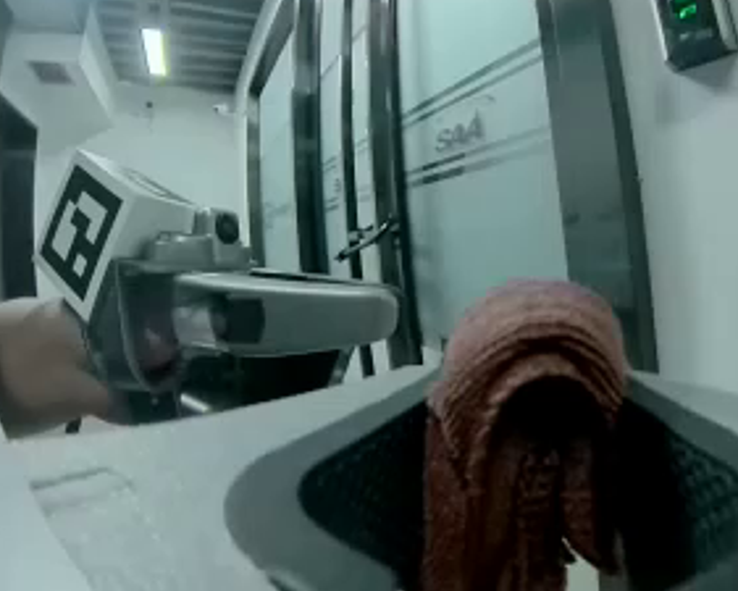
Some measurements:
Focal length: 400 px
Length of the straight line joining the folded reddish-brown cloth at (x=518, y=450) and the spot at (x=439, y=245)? 93.0 cm
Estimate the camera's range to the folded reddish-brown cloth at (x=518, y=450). 8.4 cm
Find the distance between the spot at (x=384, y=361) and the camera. 130.1 cm
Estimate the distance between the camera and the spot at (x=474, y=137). 79.2 cm
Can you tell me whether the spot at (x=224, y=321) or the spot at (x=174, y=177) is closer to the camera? the spot at (x=224, y=321)
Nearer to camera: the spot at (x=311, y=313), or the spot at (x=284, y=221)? the spot at (x=311, y=313)
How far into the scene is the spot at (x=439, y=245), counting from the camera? 98.9 cm
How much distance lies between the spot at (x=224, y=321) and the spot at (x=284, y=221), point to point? 284.7 cm
